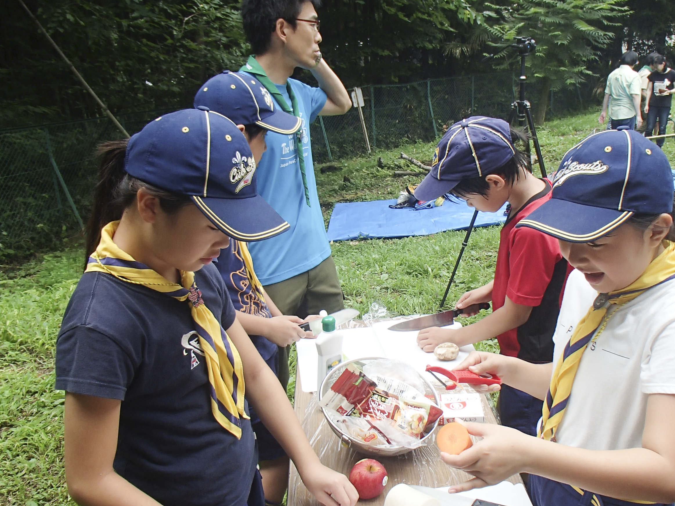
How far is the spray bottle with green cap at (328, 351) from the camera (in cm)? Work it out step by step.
Endpoints: (323, 315), (323, 380)
Physical span ≈ 26.1 cm
Apparent span = 380 − 315 = 65 px
Focal length ≈ 510 px
Distance from the camera = focal length × physical span ÷ apparent span = 510 × 26.1 ÷ 65 = 204.8 cm
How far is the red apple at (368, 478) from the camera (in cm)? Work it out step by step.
Endpoints: (368, 458), (368, 499)
Physical span ≈ 11.8 cm
Apparent span = 499 − 458 = 41 px
Distance from the camera = focal length × physical span ÷ apparent span = 510 × 11.8 ÷ 41 = 146.8 cm
